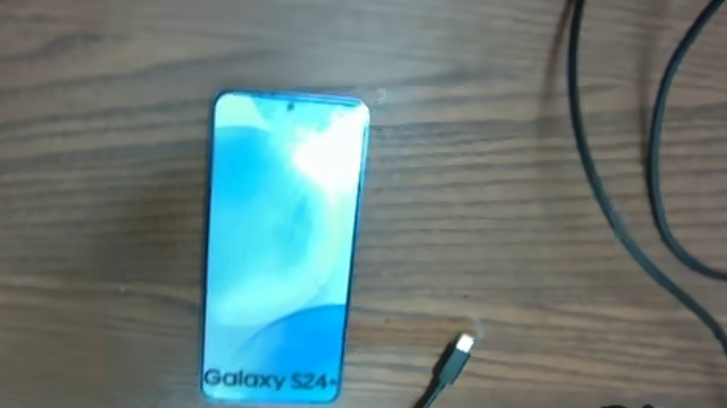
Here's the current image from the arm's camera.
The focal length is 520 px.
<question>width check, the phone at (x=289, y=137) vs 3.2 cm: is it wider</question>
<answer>yes</answer>
